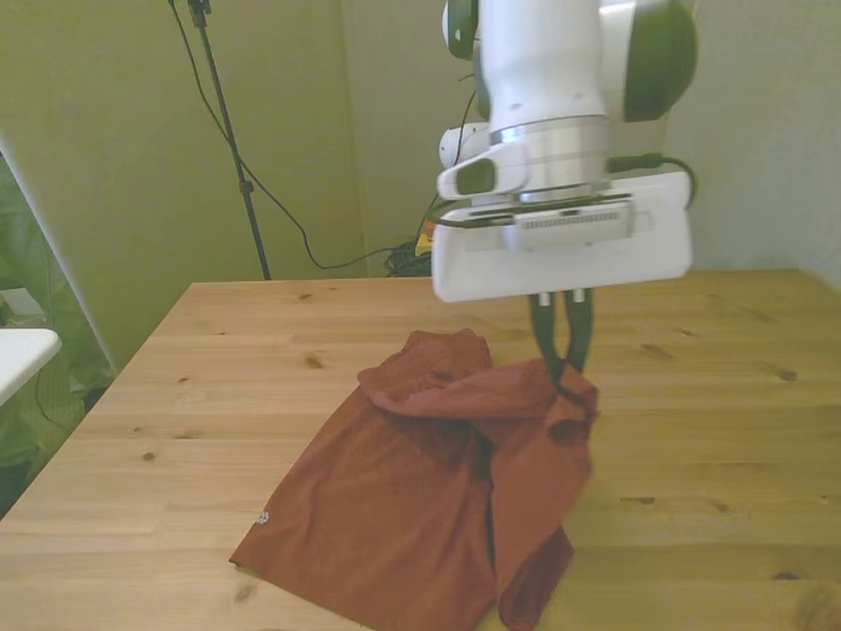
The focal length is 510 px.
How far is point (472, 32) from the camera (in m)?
0.749
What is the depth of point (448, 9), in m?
0.742
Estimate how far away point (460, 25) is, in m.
0.741
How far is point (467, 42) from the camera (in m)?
0.761
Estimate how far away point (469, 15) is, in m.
0.734
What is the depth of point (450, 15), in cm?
74.2
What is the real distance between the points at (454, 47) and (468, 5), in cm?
6.5
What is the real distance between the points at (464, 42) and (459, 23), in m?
0.029
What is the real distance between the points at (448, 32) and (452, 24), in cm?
1.5
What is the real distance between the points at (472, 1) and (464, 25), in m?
0.031
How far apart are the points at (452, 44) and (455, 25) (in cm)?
2.9
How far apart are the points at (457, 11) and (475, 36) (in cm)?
4.2
